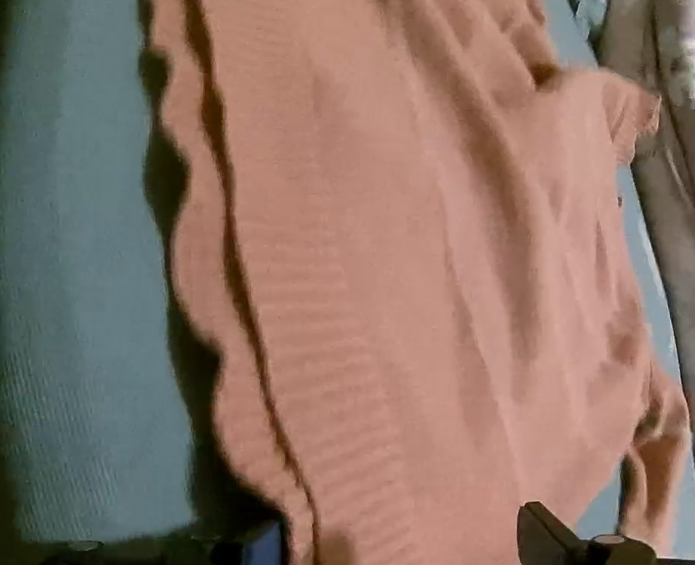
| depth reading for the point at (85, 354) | 0.115 metres |
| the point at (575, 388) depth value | 0.313 metres |
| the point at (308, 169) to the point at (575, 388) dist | 0.222 metres |
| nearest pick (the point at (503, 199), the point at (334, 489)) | the point at (334, 489) |
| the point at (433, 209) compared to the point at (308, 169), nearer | the point at (308, 169) |
